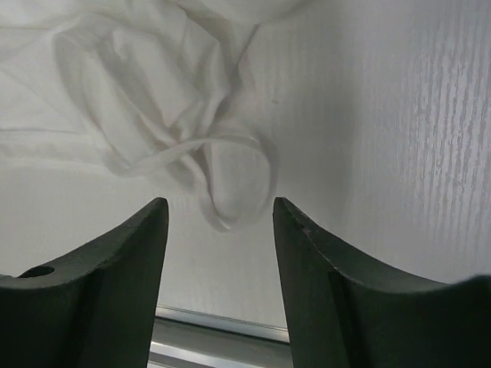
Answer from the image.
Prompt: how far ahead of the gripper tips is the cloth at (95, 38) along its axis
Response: Roughly 6.1 centimetres.

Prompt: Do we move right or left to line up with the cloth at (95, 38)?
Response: Left.

